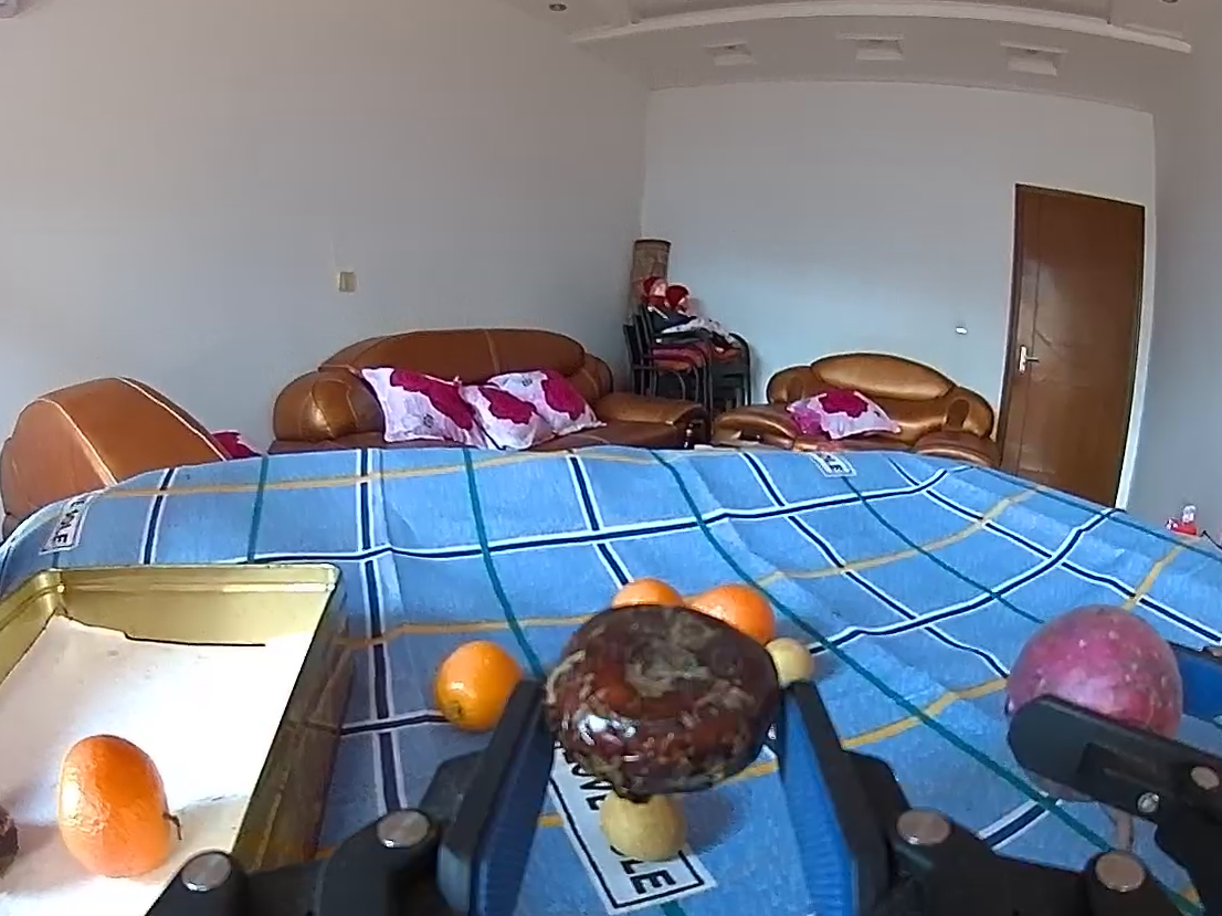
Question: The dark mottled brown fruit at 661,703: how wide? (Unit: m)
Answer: 0.04m

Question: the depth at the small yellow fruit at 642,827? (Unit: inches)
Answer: 8in

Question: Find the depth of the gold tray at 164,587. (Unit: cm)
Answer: 28cm

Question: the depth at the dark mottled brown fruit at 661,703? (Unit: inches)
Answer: 4in

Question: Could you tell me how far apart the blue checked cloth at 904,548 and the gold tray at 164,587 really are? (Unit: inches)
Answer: 20in

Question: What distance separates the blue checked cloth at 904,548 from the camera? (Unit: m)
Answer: 0.50m

